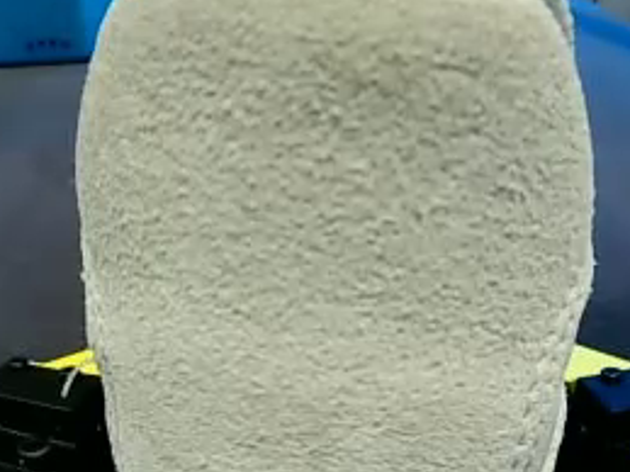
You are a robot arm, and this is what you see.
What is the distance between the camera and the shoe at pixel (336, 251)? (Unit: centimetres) Approximately 4.8 cm.
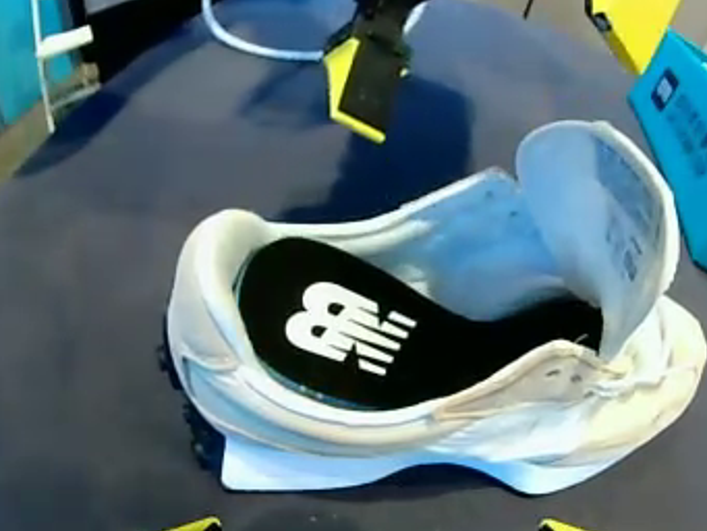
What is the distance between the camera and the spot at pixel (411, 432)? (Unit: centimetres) Approximately 12.6 cm.
